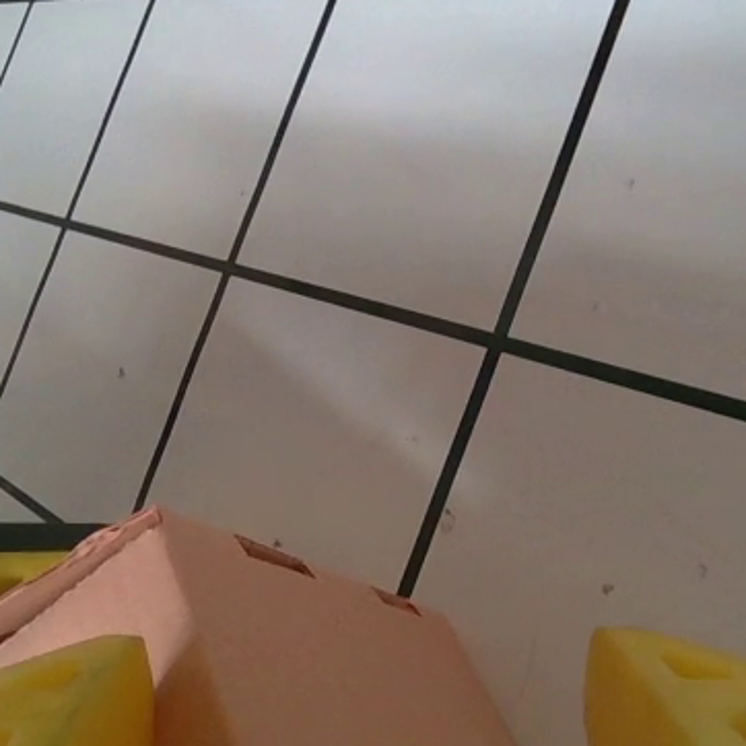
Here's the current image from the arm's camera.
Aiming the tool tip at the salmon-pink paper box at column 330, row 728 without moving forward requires 0.4 cm to the left and 1.2 cm down.
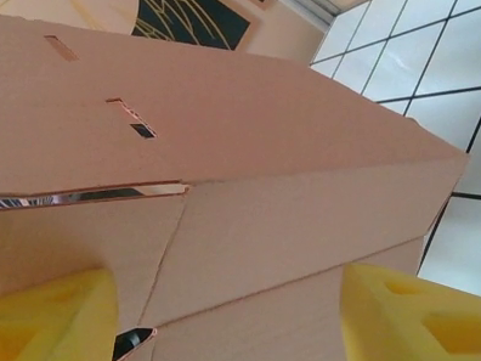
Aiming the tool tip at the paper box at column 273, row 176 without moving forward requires 1.1 cm to the right and 1.3 cm up.
